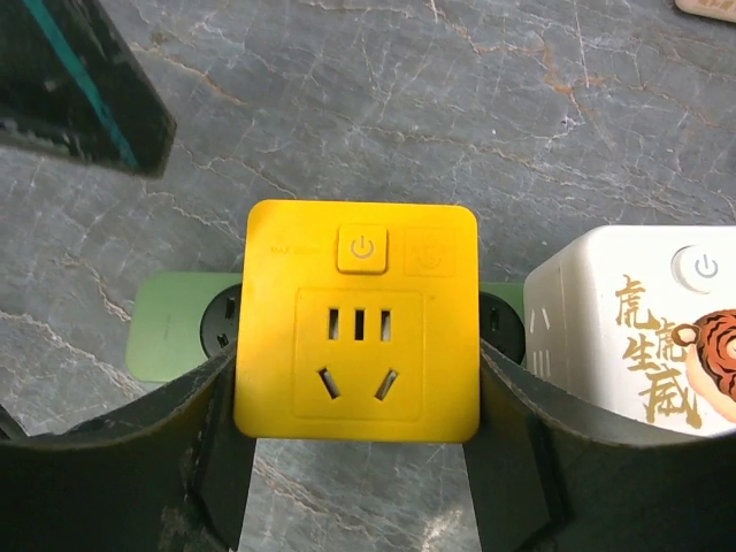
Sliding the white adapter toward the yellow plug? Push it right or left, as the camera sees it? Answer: Left.
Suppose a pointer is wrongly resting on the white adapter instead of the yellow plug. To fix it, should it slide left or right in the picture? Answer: Left.
